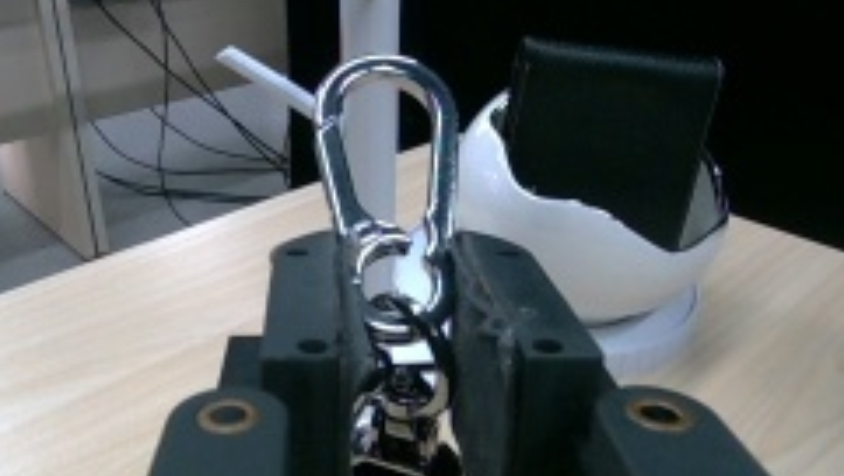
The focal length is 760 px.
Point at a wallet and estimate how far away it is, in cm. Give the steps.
Position in the image: (607, 120)
Edge pixels: (505, 109), (703, 156)
Span in the image = √((703 − 505)² + (156 − 109)²) = 204 px
Real span ≈ 9.8 cm
Distance from the camera = focal length × real span / span in the image = 760 × 9.8 / 204 = 36.5 cm
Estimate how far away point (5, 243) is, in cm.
185.8
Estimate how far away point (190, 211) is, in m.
1.968
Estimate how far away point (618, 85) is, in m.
0.354
